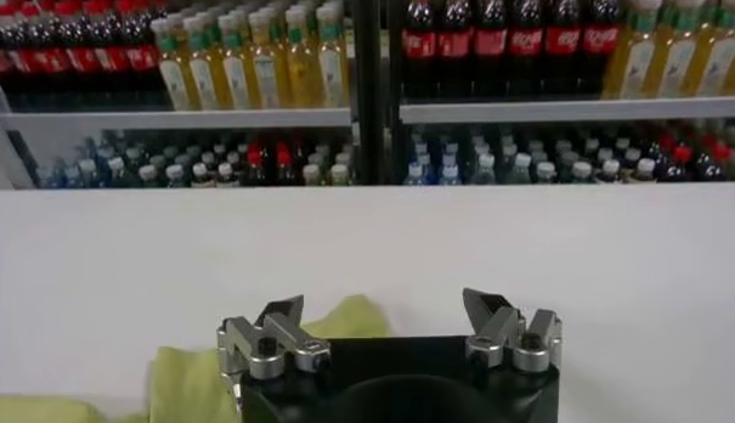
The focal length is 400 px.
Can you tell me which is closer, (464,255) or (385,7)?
(464,255)

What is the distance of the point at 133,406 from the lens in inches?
8.72

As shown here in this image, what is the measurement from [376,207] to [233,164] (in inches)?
29.29

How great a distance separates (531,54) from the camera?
2.626 feet

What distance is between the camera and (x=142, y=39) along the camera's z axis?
87.8 cm

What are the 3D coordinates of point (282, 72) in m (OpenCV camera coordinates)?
(-0.184, -0.302, 0.881)

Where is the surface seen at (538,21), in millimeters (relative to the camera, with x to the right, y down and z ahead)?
(333, -368, 772)

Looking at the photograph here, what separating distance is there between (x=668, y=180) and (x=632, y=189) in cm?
64.2

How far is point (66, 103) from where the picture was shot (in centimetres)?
96.7

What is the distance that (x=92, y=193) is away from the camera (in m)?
0.44

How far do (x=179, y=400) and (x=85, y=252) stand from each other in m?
0.20

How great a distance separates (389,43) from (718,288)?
0.70m

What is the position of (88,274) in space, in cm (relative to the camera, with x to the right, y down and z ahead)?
(-22.2, 5.0, 32.3)

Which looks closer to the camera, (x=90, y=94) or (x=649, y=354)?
(x=649, y=354)

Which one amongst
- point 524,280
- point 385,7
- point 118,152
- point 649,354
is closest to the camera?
point 649,354

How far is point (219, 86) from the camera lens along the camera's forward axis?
0.91m

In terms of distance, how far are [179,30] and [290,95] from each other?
0.27 m

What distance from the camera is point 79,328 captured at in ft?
0.90

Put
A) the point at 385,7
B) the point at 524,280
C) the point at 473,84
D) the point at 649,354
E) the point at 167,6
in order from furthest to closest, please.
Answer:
the point at 167,6, the point at 473,84, the point at 385,7, the point at 524,280, the point at 649,354

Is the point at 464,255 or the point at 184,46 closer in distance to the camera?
the point at 464,255

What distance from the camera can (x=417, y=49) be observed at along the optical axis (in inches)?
32.08

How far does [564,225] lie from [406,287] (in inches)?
6.09

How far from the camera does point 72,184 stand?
1.07 metres
